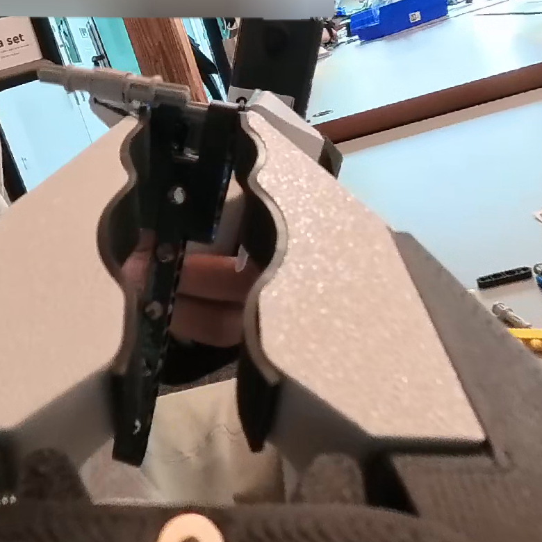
At what distance from the camera does the spot at column 244, row 75 appear?
Answer: 29.5 cm
What's the camera depth reading for the black lego beam assembly at column 166, row 226?
Answer: 14.9 cm
Along the viewing direction, how far away is the spot at column 386, row 267?
Answer: 9.0 cm
What distance is the spot at column 112, row 236 from the camera at?
Answer: 9.4 cm
nearer the camera? the spot at column 536, row 3 or the spot at column 76, row 71
Answer: The spot at column 76, row 71
What's the depth of the spot at column 524, row 50 in this frame?
Answer: 87.9 cm
What's the camera's distance to the spot at column 272, row 210?
Answer: 9.9 cm
